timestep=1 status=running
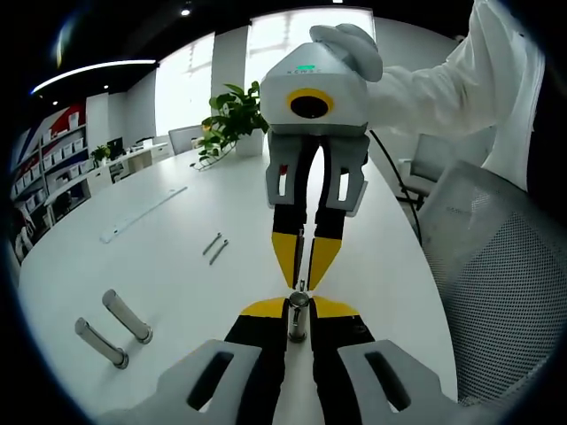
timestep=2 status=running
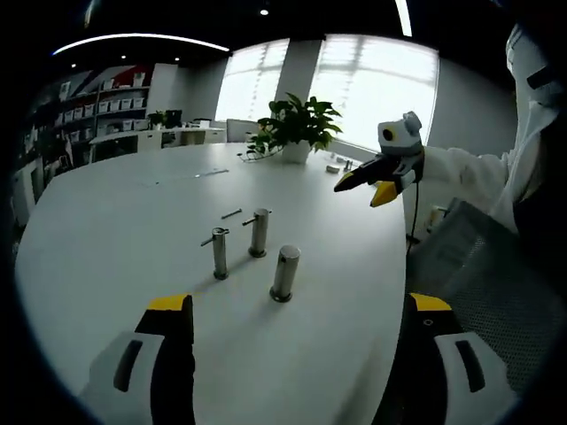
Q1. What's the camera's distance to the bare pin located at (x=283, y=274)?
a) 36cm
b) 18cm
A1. b)

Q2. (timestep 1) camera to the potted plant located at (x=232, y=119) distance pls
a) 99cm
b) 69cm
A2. b)

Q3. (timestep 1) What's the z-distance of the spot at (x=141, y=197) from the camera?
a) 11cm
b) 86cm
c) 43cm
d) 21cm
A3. c)

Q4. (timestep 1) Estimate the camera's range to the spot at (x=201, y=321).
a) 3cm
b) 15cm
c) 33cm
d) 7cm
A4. b)

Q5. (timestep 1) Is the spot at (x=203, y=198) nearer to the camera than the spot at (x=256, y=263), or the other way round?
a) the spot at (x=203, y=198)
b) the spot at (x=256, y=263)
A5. b)

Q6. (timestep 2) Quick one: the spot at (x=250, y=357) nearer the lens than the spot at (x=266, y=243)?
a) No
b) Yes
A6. b)

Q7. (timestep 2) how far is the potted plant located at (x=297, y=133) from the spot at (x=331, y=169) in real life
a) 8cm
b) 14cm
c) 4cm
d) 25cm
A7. d)

